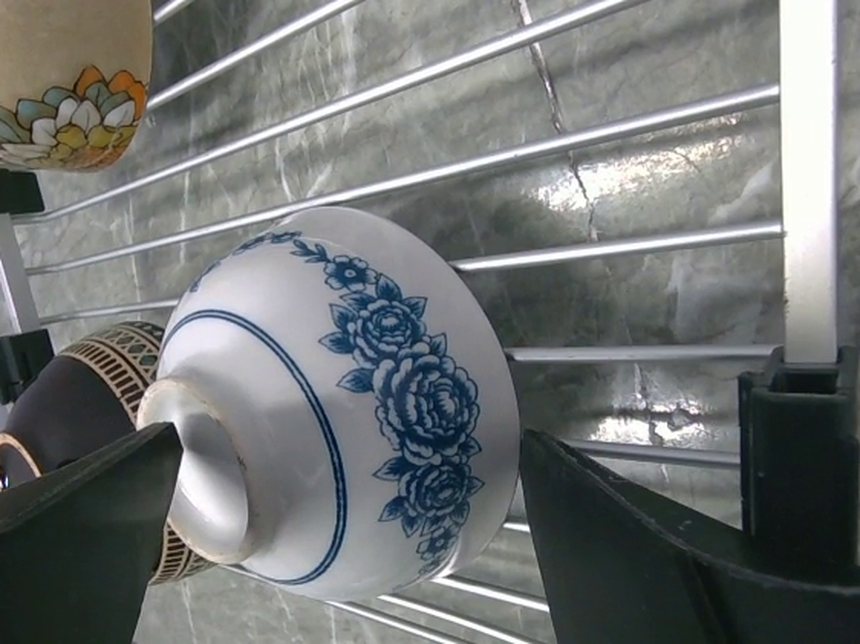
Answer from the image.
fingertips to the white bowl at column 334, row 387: 22 mm
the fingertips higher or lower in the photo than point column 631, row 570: higher
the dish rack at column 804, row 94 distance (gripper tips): 110 mm
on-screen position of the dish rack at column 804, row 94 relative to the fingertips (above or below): above
